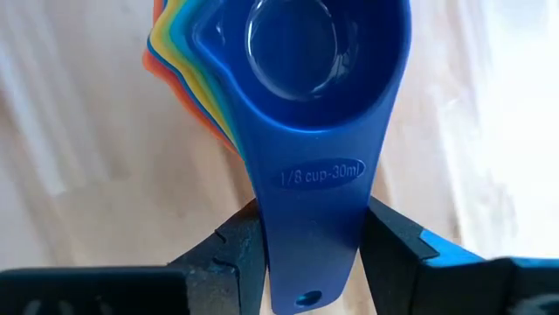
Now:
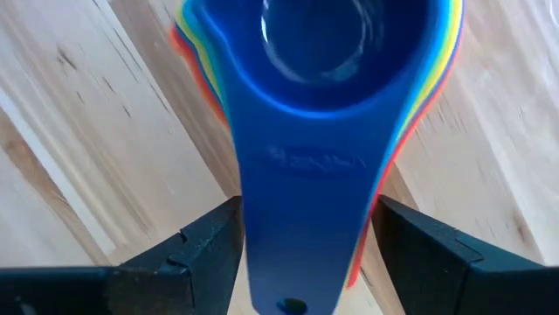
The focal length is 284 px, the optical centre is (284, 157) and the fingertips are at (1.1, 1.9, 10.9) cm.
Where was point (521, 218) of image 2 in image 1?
[457, 219]
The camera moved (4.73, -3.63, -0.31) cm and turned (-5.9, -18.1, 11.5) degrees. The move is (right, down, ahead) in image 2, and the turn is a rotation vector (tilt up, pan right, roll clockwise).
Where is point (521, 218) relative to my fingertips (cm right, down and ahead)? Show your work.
Same point in image 1: (457, 219)
Lens distortion: small
Without the rotation = (457, 219) rotated by (5.9, 18.1, -11.5) degrees = (621, 147)
Shift in x = 621 - 521 = 100 px
Pixels from centre = 621 - 284 = 337 px
Depth = (focal length × move right - pixels from centre × move ahead) / shift = (284 × 4.73 - 337 × (-0.31)) / 100 = (1343.32 - (-104.47)) / 100 = 1447.79 / 100 = 14.5 cm
Right of the camera = (x - centre x) × depth / focal length = (521 - 284) × 14.5 / 284 = 12.1 cm
Down from the camera = (y - centre y) × depth / focal length = (218 - 157) × 14.5 / 284 = 3.1 cm
From the fingertips = (right, down, depth) - fingertips = (12.1, 3.1, 14.5) - (1.1, 1.9, 10.9) = (11.0, 1.2, 3.6) cm
Between the fingers? no
